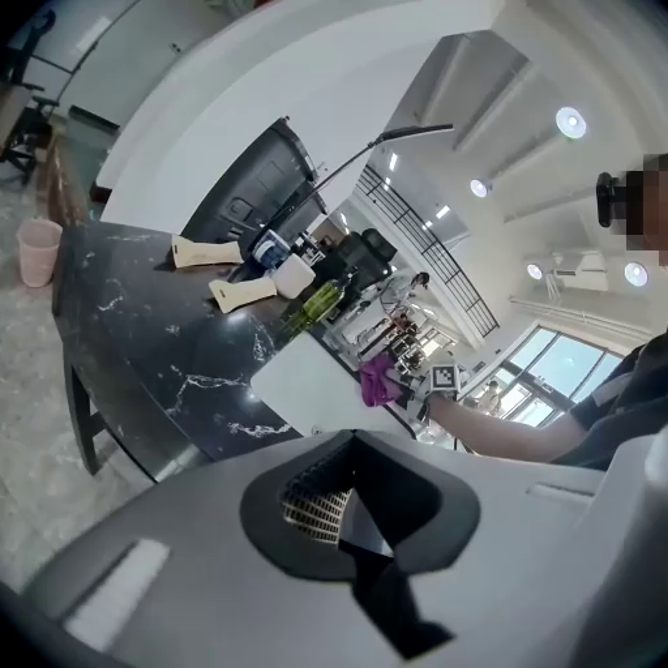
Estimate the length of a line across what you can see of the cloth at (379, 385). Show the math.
Physical size ≈ 13.7 cm
Edges: (372, 357), (384, 405)
Size in pixels = √((384 - 372)² + (405 - 357)²) = 49 px
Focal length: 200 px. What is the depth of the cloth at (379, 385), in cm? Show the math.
Depth = focal length · physical size / size in pixels = 200 · 13.7 / 49 = 55.9 cm
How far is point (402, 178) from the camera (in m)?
4.580
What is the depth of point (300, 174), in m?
0.997
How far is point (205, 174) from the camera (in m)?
0.458
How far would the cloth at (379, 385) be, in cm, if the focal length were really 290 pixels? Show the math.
Depth = focal length · physical size / size in pixels = 290 · 13.7 / 49 = 81.1 cm
